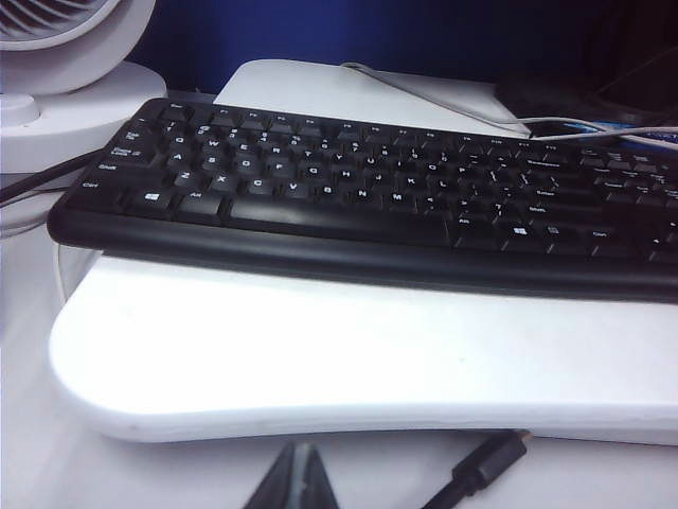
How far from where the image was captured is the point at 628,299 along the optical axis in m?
0.25

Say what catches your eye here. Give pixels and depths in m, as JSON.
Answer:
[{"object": "keyboard", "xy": [350, 196], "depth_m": 0.264}, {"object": "bench", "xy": [159, 478], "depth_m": 0.205}]

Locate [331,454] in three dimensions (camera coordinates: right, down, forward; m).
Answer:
(-0.008, 0.090, 0.218)

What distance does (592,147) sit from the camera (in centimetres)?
34.1

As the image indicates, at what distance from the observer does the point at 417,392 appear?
19.3cm

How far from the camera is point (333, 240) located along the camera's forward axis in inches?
9.40

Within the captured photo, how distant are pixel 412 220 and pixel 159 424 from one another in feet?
0.50

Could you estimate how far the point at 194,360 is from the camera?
7.71 inches

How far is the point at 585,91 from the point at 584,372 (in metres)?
0.38

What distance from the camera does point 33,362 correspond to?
25.0 centimetres

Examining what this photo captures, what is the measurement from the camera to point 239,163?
0.28 m

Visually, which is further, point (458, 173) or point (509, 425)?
point (458, 173)

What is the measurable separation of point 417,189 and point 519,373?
0.12m

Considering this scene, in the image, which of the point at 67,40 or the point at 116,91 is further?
the point at 116,91

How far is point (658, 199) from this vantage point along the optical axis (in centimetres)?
29.2

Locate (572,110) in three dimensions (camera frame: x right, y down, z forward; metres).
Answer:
(0.208, -0.134, 0.447)

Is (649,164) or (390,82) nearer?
(649,164)

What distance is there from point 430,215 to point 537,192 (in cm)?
7.5
